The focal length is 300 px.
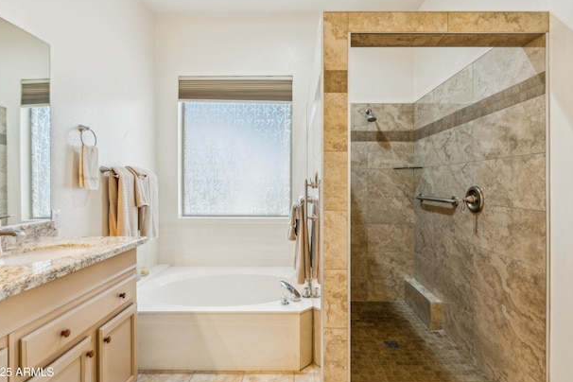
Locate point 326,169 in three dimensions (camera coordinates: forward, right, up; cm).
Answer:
(137, 19, 10)

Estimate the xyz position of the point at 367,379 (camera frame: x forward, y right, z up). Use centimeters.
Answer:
(148, 40, -94)

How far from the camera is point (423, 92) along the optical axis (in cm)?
162

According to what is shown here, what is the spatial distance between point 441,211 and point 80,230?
2.17 meters

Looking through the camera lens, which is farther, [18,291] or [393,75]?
[393,75]

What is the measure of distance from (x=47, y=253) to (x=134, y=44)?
188 centimetres

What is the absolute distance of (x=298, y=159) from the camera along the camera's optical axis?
284 cm

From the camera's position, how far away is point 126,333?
59.7 inches

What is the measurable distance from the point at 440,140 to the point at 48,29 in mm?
2216

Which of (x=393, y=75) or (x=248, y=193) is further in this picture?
(x=248, y=193)

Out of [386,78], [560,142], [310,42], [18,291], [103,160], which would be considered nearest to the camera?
[18,291]

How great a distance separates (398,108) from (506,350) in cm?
130

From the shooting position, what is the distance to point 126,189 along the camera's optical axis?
2153 millimetres

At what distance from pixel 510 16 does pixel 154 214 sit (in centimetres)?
262

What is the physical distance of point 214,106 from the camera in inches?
116

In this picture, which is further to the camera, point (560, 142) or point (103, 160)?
point (103, 160)

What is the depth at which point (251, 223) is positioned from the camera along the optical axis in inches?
112

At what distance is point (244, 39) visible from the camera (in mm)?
2819

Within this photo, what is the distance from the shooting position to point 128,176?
2181mm

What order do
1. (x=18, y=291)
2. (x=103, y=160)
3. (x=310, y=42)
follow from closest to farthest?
(x=18, y=291) → (x=103, y=160) → (x=310, y=42)

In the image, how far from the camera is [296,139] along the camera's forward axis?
285 cm

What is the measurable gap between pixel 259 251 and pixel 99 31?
83.5 inches

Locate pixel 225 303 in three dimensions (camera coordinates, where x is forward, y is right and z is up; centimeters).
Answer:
(268, -55, -101)
